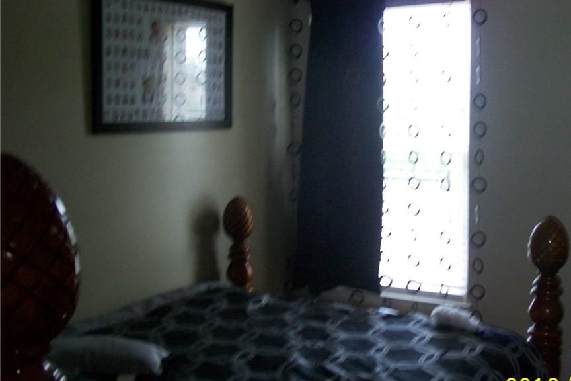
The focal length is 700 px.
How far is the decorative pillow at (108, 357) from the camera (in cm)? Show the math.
Edge pixels: (49, 351), (167, 356)
True span ≈ 31.2 cm
Span in pixels = √((167 − 49)² + (356 − 351)²) = 118 px
Depth = focal length × true span ÷ span in pixels = 700 × 31.2 ÷ 118 = 185.1 cm
